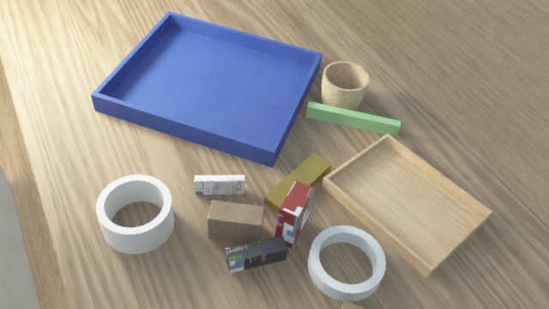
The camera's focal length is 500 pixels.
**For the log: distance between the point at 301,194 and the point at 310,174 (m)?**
approximately 0.104 m

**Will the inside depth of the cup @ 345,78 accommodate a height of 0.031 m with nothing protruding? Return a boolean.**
true

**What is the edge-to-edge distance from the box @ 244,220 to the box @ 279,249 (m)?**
approximately 0.009 m

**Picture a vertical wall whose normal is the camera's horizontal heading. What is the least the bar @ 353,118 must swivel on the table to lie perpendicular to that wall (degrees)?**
approximately 82°

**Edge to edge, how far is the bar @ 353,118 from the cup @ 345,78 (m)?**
approximately 0.007 m

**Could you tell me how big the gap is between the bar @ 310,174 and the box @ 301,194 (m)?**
approximately 0.004 m

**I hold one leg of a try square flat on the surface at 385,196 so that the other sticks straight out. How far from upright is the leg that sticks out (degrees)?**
approximately 0°

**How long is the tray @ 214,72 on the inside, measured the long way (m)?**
approximately 0.296 m

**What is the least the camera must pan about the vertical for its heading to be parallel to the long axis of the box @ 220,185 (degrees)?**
approximately 81°

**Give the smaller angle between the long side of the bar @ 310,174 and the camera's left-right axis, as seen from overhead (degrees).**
approximately 50°

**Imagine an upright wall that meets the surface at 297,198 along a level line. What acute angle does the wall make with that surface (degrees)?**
approximately 90°

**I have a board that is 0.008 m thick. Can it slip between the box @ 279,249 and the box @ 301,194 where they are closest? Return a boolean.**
false

